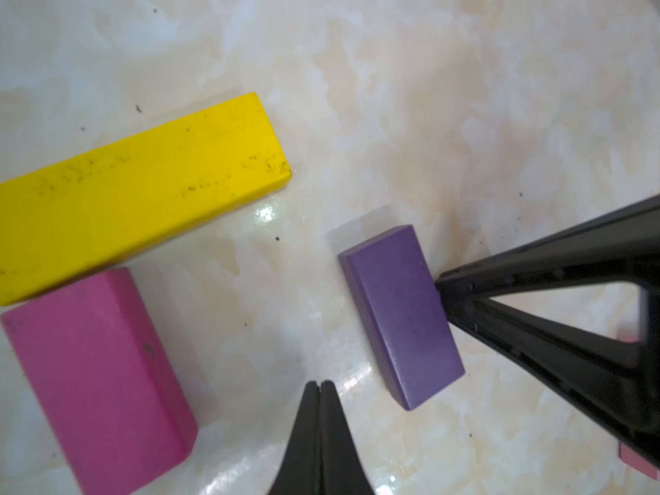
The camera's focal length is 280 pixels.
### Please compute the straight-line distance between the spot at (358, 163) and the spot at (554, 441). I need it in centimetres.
16.0 centimetres

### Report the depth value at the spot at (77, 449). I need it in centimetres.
7.6 centimetres

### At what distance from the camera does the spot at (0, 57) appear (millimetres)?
84 millimetres

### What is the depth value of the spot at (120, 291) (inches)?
3.2 inches

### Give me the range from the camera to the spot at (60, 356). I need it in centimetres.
7.5 centimetres

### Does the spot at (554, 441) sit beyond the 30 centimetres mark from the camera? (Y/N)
N

